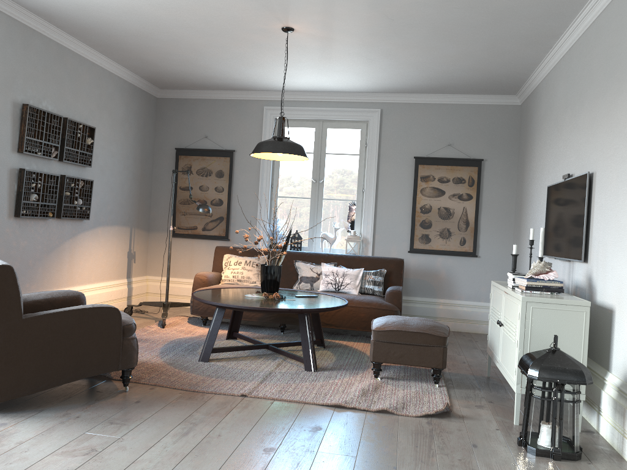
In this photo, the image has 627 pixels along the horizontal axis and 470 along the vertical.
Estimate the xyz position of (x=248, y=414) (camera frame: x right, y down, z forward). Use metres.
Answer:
(-0.37, 1.04, 3.09)

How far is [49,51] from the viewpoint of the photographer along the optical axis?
16.1 feet

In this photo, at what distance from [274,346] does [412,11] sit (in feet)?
9.38

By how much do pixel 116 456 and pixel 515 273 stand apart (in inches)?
108

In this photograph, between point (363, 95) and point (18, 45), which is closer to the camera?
point (18, 45)

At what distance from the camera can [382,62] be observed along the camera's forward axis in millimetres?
5280

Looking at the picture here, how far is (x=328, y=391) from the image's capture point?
11.7ft

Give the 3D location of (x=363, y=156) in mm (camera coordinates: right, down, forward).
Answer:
(604, -909, 6570)

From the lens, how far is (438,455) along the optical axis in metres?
2.68

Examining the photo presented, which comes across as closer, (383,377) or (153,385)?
(153,385)

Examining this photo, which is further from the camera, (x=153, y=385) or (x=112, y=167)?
(x=112, y=167)

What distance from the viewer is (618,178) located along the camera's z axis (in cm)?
320

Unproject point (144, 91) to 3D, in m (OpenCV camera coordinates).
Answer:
(-2.07, -1.71, 6.64)

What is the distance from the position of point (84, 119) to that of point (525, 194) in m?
4.61

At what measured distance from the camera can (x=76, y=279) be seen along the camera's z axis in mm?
5507

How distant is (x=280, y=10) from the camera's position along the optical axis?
416cm

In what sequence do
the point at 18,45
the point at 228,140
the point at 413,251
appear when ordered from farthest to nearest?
1. the point at 228,140
2. the point at 413,251
3. the point at 18,45

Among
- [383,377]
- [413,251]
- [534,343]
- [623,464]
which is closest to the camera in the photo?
[623,464]

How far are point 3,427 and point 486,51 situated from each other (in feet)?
14.8

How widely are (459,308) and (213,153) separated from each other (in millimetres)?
3529

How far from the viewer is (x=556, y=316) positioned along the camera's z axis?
10.3 ft

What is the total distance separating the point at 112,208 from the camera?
6.10 metres

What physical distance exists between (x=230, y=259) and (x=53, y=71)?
252 cm
